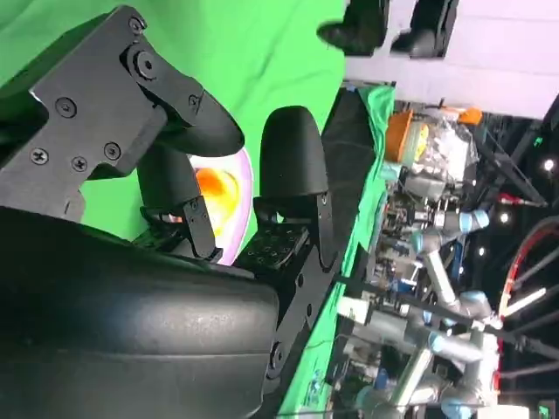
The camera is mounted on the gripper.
The estimated depth of the spot at (x=244, y=114) from the camera is 39.7 cm.
The plate at (x=245, y=179) and the spot at (x=342, y=208) differ in depth, and the closer of them is the plate at (x=245, y=179).
The additional distance from the camera to the spot at (x=348, y=197), beyond the spot at (x=26, y=48), is 82.3 cm.
